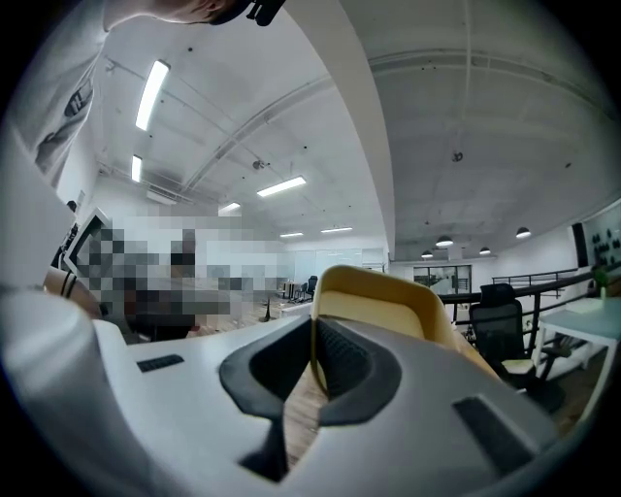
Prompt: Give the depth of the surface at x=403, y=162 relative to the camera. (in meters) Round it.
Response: 2.54

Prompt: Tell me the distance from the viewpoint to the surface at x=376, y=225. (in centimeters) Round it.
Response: 569

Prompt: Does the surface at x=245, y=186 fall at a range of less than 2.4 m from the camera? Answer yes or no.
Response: No

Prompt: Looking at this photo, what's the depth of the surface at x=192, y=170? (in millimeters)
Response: 2859

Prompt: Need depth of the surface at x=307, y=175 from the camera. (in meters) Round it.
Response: 3.54

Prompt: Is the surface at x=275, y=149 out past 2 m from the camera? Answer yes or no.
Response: Yes

